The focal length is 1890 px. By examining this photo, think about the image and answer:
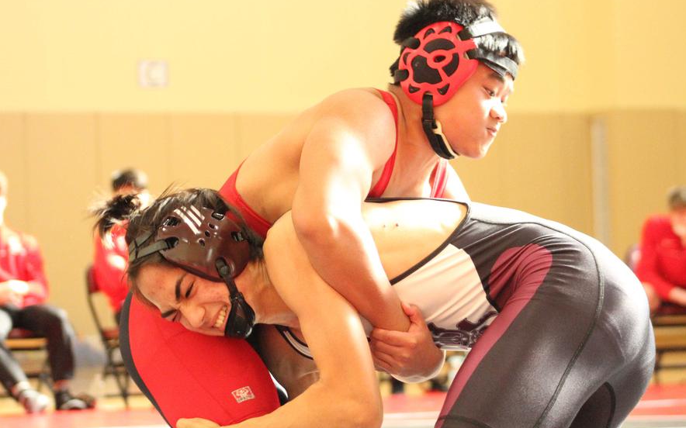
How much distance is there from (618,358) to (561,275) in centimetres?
20

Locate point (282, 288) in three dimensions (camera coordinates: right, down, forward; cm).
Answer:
(-13, 16, 397)

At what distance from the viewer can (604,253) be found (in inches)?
161

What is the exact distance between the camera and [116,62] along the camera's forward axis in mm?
17920

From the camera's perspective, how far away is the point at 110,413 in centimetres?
1022

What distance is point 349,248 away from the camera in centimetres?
385

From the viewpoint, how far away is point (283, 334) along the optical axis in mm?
4699

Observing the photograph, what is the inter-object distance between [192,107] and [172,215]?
14082 mm

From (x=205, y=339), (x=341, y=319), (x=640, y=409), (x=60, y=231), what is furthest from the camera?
(x=60, y=231)

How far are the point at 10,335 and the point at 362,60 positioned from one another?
8.22m

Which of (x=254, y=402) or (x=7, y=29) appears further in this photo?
(x=7, y=29)

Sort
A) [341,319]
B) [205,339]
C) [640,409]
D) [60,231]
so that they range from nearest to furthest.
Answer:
[341,319], [205,339], [640,409], [60,231]

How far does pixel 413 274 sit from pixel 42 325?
7635 millimetres

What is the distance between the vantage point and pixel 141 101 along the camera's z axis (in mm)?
18108

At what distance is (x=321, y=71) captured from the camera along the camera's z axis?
18.8 metres

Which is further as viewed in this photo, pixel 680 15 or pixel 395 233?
pixel 680 15

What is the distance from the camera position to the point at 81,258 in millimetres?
17387

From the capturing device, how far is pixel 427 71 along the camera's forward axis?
4676 millimetres

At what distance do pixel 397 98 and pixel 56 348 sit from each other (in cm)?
682

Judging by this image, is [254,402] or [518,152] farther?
[518,152]

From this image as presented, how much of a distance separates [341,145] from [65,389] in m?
7.07

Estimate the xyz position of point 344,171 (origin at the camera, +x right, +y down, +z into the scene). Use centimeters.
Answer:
(0, -9, 406)

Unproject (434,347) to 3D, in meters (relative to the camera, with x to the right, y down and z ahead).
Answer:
(0.21, 0.30, 4.26)
